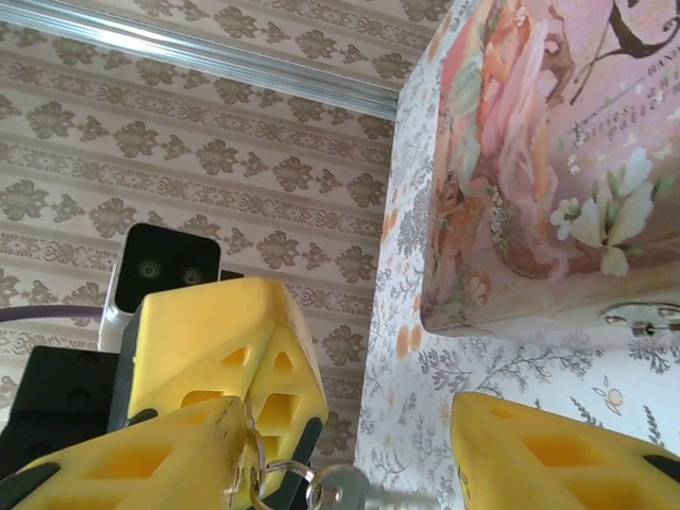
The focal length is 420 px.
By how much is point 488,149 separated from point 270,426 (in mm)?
144

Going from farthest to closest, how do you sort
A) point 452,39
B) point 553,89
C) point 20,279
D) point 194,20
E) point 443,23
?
point 194,20, point 20,279, point 443,23, point 452,39, point 553,89

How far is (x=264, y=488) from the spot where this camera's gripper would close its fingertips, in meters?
0.040

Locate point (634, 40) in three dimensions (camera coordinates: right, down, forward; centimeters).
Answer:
(8.0, -5.9, 11.3)

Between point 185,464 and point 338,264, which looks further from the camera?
point 338,264

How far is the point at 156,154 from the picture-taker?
0.703 m

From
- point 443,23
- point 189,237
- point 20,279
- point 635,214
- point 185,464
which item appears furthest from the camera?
point 20,279

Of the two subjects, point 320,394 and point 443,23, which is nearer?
point 320,394

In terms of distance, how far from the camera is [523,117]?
160 mm

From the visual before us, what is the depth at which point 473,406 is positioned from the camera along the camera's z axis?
81mm

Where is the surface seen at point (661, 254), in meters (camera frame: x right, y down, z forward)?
(0.072, 0.000, 0.093)

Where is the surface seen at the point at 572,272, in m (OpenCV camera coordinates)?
(0.066, 0.005, 0.119)

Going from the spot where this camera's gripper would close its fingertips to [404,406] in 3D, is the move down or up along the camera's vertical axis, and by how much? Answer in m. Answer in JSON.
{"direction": "down", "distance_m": 0.126}

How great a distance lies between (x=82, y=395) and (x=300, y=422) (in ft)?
0.257

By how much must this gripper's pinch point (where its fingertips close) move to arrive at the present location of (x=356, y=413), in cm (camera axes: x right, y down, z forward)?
(2.1, 22.6, 58.8)

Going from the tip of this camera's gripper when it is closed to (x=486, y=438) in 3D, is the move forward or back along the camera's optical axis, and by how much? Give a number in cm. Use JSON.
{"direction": "back", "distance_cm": 2.1}

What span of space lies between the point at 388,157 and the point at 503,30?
0.609 metres

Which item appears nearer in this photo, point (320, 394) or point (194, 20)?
point (320, 394)

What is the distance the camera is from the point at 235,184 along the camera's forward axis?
0.721 meters

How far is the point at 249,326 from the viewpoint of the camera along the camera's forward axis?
94 mm

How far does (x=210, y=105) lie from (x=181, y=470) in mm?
770

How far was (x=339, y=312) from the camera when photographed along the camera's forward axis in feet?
2.336

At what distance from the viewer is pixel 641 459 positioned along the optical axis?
62 millimetres

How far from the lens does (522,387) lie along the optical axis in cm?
26.0

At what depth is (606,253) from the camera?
10.8 cm

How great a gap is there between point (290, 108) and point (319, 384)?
2.408ft

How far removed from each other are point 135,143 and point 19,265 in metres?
0.259
